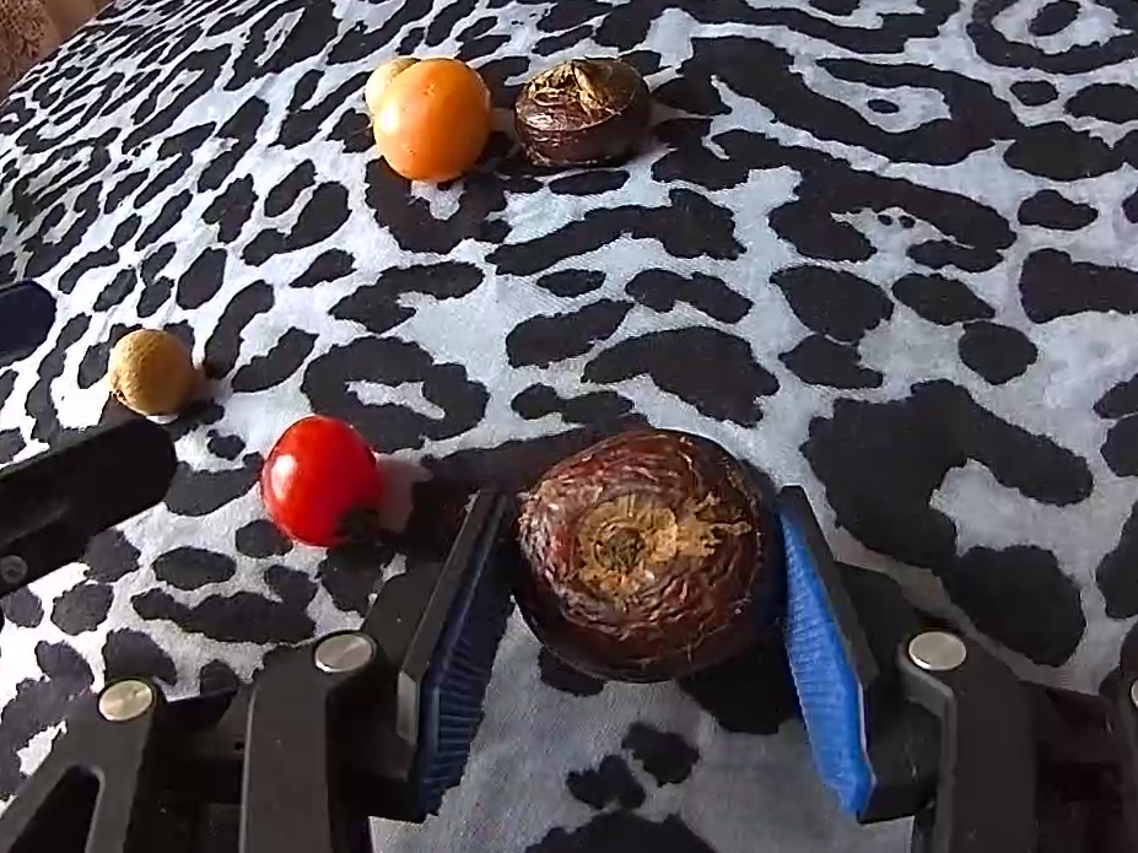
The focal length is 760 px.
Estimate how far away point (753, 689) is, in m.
0.12
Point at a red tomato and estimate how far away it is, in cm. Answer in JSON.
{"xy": [323, 482], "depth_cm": 15.0}
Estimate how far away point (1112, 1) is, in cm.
22.3
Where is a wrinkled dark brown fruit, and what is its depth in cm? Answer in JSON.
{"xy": [650, 544], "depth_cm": 10.6}
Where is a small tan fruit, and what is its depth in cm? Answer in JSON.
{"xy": [152, 372], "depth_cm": 18.7}
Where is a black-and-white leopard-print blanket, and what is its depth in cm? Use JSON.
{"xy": [977, 228], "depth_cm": 17.7}
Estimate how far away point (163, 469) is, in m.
0.11
